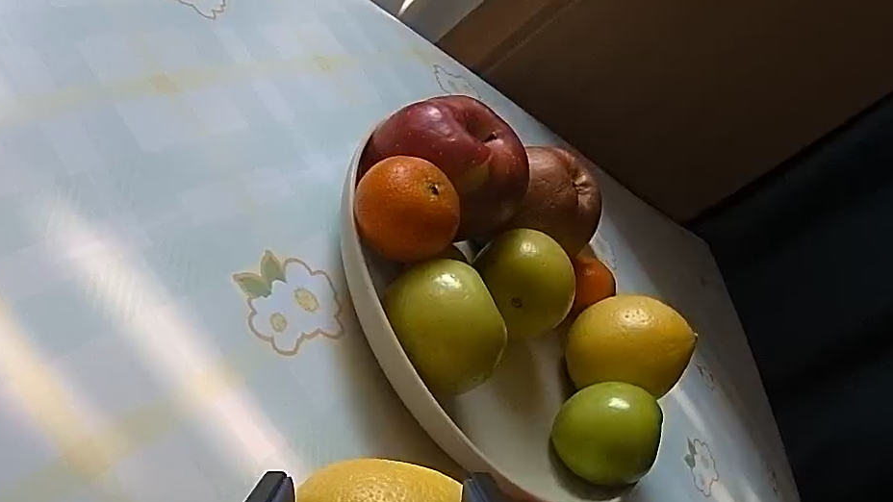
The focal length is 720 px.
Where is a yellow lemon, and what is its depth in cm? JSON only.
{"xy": [632, 339], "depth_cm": 31.5}
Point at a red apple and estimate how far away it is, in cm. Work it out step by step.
Pixel: (450, 131)
Opposite edges: (387, 118), (521, 201)
Size in the image = √((521 - 387)² + (201 - 118)²) = 158 px
True size ≈ 6.4 cm
Distance = focal length × true size / size in the image = 720 × 6.4 / 158 = 29.2 cm
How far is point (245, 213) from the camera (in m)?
0.258
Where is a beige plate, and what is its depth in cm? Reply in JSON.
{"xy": [494, 426], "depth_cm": 29.2}
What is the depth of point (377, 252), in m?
0.251
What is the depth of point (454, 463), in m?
0.270
